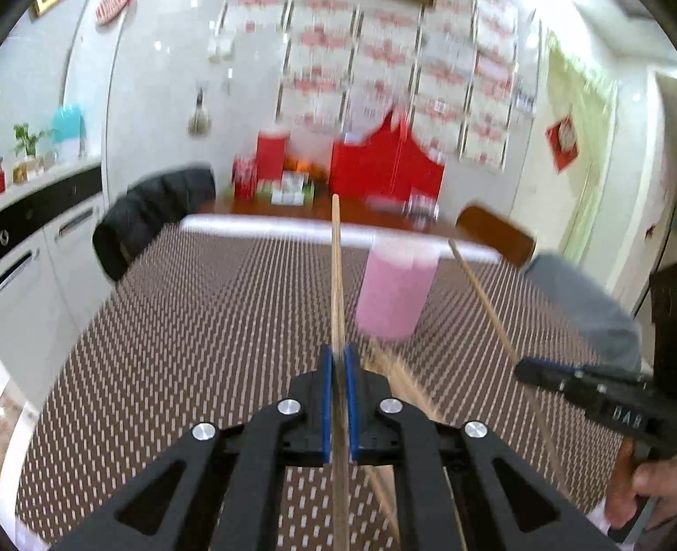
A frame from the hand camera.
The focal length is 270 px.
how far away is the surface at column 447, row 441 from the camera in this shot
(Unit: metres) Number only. 0.060
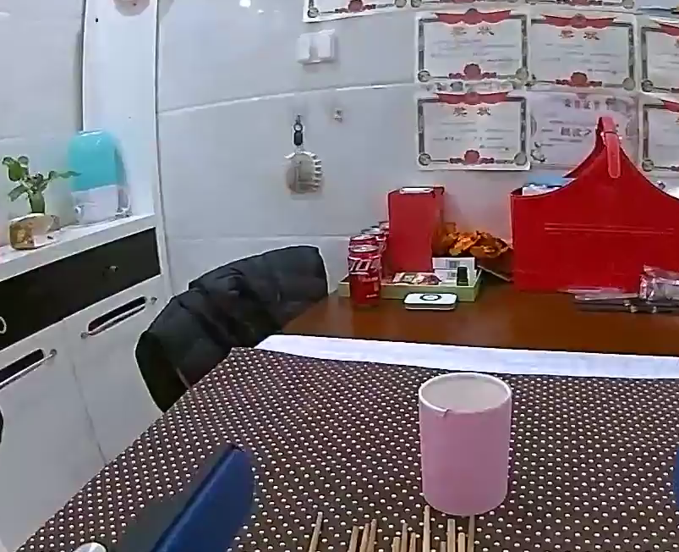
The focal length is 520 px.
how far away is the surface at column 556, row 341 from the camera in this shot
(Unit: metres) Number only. 0.771
